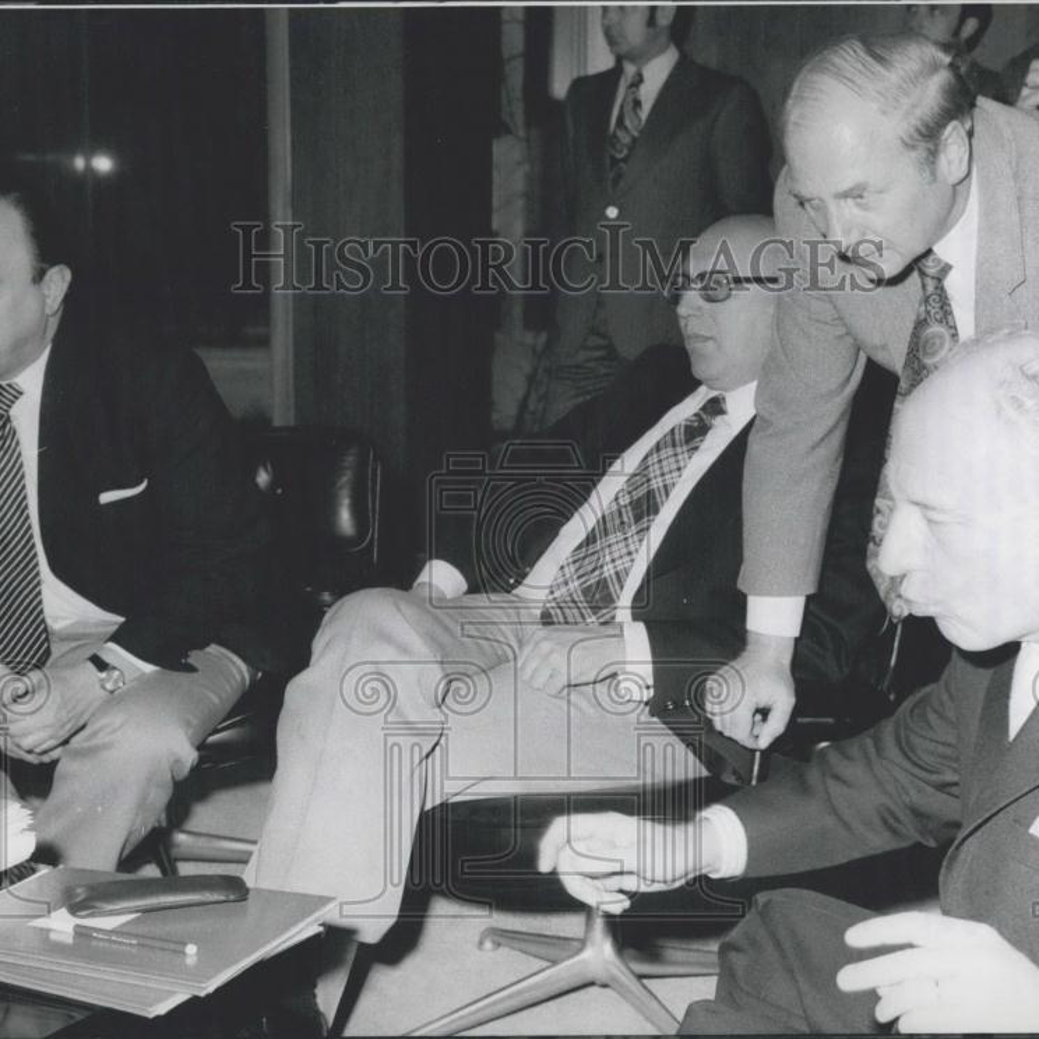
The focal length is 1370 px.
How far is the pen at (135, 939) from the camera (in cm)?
146.5
